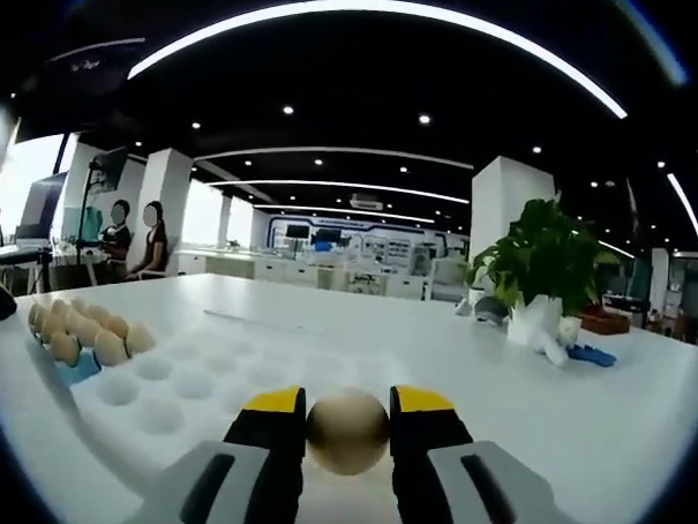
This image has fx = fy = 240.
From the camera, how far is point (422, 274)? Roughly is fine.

350 cm

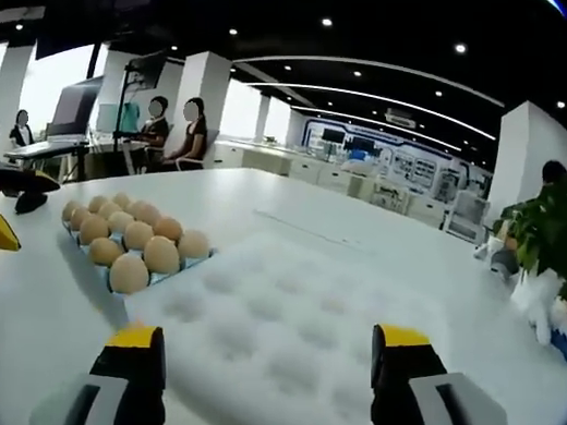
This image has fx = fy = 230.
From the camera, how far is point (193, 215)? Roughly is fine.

46 cm

